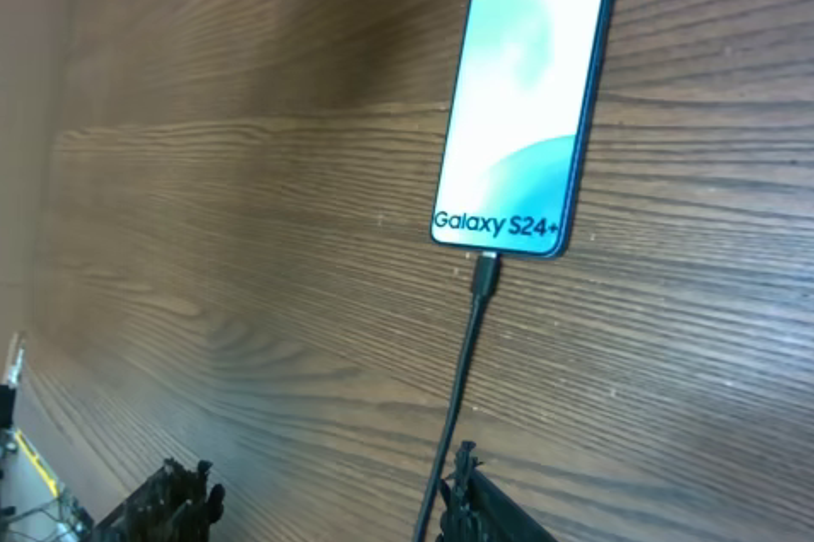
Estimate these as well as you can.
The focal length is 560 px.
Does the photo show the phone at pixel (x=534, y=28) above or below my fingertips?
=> Above
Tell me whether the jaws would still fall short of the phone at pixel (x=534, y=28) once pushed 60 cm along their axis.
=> Nope
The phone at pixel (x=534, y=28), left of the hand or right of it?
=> right
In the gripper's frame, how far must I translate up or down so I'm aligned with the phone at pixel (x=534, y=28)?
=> Up by 7.7 cm
